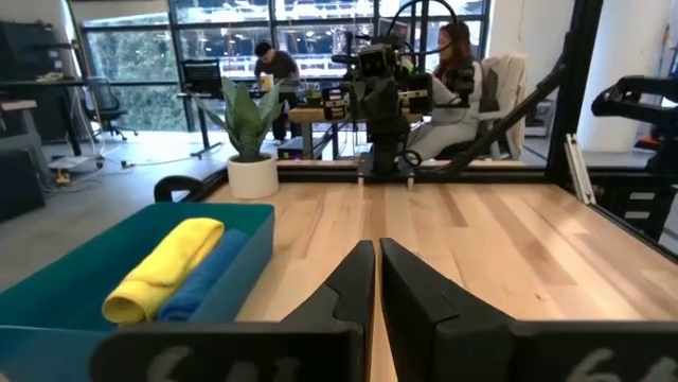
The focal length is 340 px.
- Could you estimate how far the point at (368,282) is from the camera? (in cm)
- approx. 7.4 cm
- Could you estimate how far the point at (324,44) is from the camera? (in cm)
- approx. 381.2 cm
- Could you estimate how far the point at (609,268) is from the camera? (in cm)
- approx. 43.0 cm
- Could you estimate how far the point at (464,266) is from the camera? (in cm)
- approx. 44.4 cm
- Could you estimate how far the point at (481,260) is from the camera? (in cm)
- approx. 45.7 cm
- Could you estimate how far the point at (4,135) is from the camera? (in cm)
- approx. 298.2 cm
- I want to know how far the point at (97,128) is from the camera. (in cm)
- approx. 428.9 cm
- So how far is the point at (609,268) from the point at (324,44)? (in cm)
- approx. 385.4 cm
